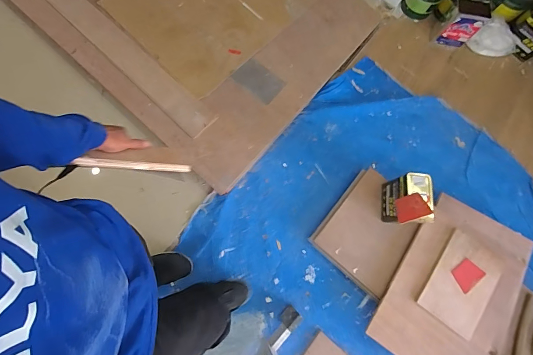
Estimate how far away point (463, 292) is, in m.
1.240
